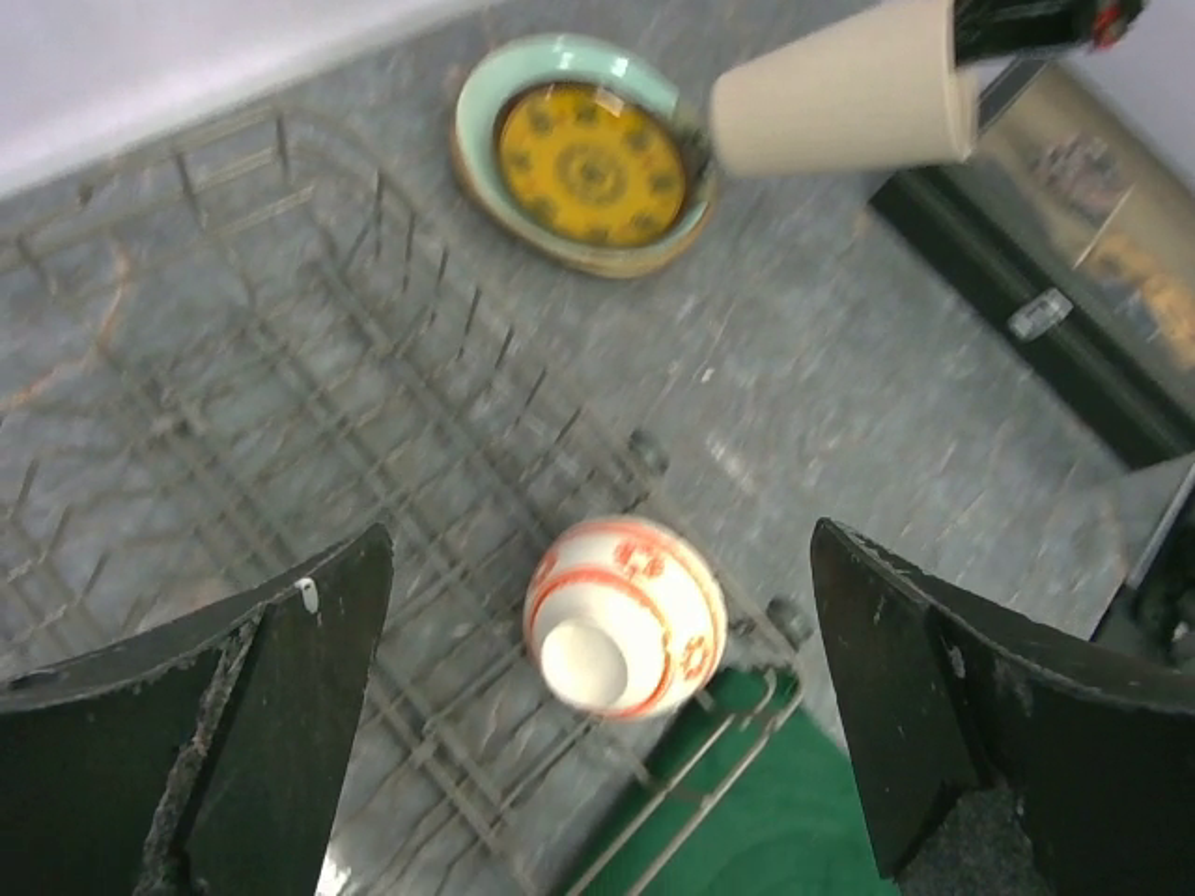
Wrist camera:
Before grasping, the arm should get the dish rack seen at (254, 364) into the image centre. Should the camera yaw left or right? left
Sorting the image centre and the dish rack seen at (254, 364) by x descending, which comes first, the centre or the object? the centre
